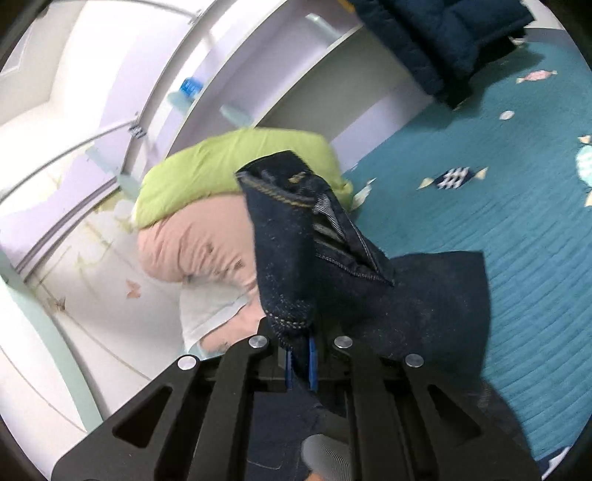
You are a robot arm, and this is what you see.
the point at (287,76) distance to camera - 67.1 cm
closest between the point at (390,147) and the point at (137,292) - the point at (390,147)
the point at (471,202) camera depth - 31.0 cm
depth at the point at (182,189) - 52.4 cm
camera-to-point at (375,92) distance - 67.0 cm
